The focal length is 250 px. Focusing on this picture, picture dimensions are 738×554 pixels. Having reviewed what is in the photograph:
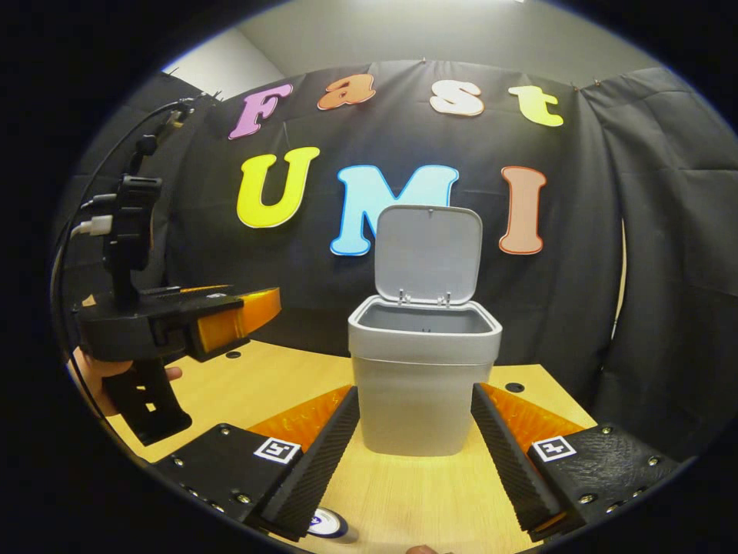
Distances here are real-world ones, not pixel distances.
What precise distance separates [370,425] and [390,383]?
10.8 cm

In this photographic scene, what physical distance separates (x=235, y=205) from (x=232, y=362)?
55.9cm

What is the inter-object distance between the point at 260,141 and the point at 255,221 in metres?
0.35

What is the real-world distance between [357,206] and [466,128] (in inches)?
17.16

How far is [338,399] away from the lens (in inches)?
5.02

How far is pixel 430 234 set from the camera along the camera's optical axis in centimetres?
41.4

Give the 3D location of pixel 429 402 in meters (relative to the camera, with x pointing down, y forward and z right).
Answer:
(0.189, 0.275, 0.072)

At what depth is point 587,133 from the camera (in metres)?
0.43

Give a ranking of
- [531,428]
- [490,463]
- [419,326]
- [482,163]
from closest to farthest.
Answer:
[531,428], [490,463], [419,326], [482,163]

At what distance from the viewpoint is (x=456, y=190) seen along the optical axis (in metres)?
0.59

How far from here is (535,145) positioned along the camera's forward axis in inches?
20.66

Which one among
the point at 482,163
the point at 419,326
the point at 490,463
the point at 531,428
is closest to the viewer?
the point at 531,428

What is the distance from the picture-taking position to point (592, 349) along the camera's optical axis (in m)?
0.51

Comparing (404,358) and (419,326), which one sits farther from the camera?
(419,326)

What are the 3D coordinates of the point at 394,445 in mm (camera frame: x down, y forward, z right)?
(305, 301, 25)

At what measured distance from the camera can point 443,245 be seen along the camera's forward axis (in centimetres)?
41.4

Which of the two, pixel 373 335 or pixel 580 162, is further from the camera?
pixel 580 162

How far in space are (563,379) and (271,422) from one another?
35.71 inches

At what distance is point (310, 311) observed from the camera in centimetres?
72.3

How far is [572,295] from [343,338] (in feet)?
2.42

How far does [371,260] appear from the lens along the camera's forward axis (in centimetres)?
65.9

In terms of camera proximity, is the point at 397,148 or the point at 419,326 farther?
the point at 397,148

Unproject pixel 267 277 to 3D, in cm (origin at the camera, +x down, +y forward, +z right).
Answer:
(-0.1, 73.5, -32.9)
